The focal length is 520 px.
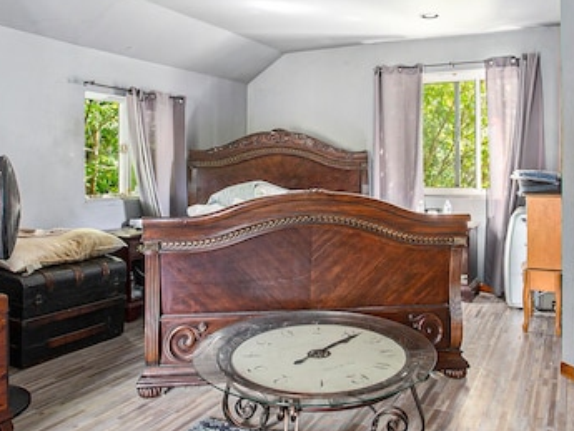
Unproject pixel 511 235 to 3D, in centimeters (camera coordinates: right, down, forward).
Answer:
(193, 17, 433)

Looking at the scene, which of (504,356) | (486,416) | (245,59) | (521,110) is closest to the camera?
(486,416)

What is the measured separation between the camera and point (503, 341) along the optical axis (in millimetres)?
3502

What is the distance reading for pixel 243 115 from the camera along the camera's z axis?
19.8ft

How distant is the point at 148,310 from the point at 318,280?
885 millimetres

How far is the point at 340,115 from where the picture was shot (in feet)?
18.0

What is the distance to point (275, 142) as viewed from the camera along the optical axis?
17.4 feet

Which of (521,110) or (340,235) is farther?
(521,110)

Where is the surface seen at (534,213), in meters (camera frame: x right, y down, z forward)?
(1.71, -0.01, 3.45)

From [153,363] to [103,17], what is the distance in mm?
2571

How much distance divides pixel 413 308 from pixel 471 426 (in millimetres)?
641

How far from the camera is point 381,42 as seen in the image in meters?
5.17

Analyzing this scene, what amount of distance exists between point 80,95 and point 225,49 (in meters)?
1.51

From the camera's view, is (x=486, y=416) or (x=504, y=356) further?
(x=504, y=356)

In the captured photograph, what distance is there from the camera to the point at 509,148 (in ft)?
14.8

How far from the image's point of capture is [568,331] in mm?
2886

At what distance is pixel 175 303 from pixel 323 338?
89 cm

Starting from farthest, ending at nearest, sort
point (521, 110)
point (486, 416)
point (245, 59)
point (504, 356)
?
point (245, 59) > point (521, 110) > point (504, 356) > point (486, 416)

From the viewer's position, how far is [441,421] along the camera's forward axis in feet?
7.99

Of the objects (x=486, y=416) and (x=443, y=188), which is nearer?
(x=486, y=416)

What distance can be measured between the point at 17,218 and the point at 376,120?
3.57 m

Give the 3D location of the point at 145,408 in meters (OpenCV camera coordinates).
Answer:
(-0.69, 0.94, 2.68)

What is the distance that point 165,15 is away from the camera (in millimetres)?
4132
